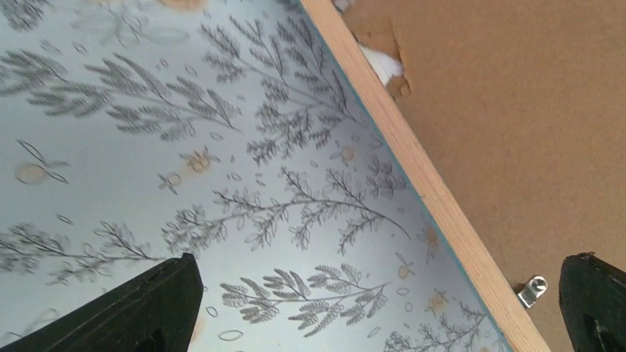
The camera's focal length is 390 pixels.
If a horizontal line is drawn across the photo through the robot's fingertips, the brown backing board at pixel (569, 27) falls above it.
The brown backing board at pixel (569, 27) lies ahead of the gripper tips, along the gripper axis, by 14 cm.
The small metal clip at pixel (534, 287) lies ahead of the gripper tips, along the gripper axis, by 7 cm.
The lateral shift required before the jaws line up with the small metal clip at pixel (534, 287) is 8 cm to the right.
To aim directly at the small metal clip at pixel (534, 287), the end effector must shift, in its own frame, down.
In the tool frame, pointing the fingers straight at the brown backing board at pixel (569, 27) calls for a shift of 10 cm to the right and 4 cm up.
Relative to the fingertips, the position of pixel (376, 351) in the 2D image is lower.
